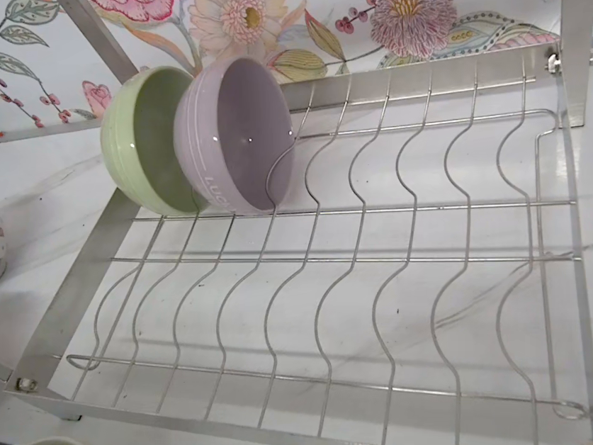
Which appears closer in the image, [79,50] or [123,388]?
[123,388]

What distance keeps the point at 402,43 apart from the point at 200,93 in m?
0.282

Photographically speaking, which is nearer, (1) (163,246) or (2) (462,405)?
(2) (462,405)

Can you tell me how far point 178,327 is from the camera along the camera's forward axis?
40.4cm

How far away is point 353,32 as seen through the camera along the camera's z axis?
533 millimetres

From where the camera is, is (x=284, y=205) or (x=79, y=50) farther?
(x=79, y=50)

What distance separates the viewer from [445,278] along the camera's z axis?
0.331m

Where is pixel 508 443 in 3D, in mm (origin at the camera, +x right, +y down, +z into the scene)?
(121, 118, 256)

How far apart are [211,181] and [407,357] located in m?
0.177

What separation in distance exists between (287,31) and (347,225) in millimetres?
265

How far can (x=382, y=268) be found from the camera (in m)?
0.357

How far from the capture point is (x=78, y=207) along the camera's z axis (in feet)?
1.898

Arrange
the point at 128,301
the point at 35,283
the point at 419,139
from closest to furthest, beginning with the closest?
the point at 419,139 → the point at 128,301 → the point at 35,283

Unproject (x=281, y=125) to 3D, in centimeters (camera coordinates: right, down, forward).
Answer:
(-1.1, -7.8, 41.9)

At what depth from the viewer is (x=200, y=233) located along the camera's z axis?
46.6 cm

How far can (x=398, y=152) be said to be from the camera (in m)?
0.420

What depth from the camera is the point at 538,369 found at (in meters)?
0.271

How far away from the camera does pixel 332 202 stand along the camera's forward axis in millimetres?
419

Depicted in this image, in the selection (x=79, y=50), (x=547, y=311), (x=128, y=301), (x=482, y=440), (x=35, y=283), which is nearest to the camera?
(x=482, y=440)

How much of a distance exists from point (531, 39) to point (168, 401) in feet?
1.543

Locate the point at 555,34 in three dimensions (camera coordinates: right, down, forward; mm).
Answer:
(266, -180, 466)

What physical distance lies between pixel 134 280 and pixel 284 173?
0.171 meters

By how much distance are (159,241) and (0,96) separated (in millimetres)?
458
